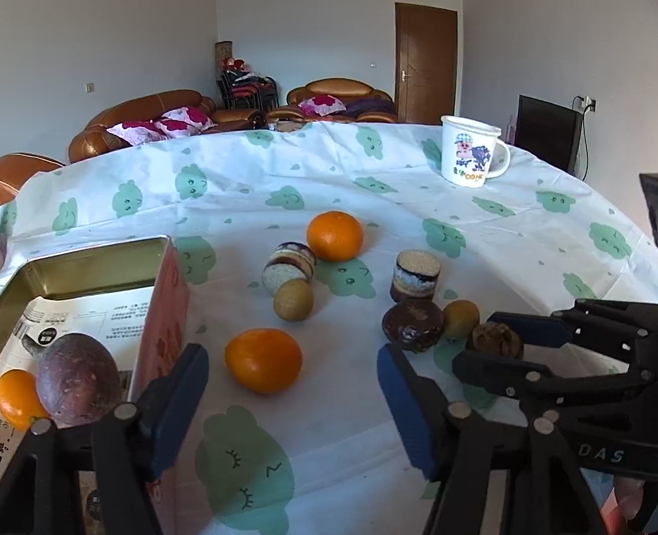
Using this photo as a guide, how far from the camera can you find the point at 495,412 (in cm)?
14.4

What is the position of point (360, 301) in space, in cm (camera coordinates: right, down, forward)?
(2.3, 2.4, 22.1)

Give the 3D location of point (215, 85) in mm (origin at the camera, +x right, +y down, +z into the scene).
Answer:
(-1572, -2673, 3757)

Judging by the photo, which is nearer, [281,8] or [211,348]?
[211,348]

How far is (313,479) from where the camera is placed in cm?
11.7

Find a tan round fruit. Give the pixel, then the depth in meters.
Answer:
[294,299], 0.192 meters

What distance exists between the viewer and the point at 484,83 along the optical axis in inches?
115.47

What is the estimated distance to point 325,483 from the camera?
0.380ft

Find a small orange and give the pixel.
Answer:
[19, 399]

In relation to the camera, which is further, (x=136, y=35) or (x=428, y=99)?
(x=428, y=99)

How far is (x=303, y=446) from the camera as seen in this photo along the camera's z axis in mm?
131

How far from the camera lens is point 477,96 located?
3.181 metres

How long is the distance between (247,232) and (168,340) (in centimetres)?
16.1

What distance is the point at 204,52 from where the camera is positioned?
10.901 ft

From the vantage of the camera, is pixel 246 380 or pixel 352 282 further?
pixel 352 282

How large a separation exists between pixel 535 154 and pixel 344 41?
322.8cm

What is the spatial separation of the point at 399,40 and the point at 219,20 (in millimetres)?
2655

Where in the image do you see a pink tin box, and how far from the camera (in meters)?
(163, 323), 0.147 meters

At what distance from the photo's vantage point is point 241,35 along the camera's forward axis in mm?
3520

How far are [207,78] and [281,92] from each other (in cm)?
109.8

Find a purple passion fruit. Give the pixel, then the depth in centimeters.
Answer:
[78, 379], 10.1 centimeters
